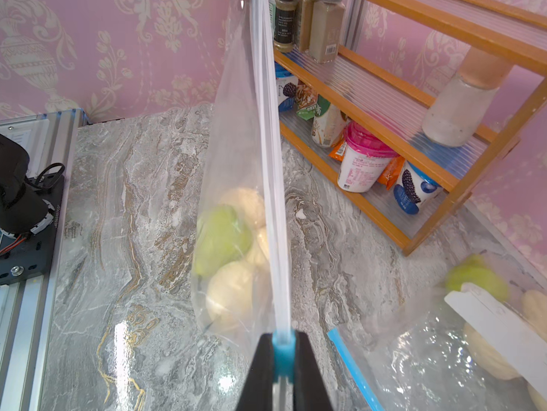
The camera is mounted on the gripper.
Relative to the camera, the blue slider at (283, 353) sits at a depth of 8.4 cm.
Pixel (523, 355) has a depth from the camera of 23.9 cm.
The image puts pixel (408, 381) at a depth of 31.6 cm.
Pixel (541, 125) lies at roughly 36.9 cm from the camera.
Comparing pixel (463, 159) with pixel (315, 166), the nearer to the camera is pixel (463, 159).
Between the blue slider at (283, 353) and pixel (214, 65), the distance is 70.6 cm.
Along the camera's viewing axis, pixel (214, 65) is 65.6 cm out.
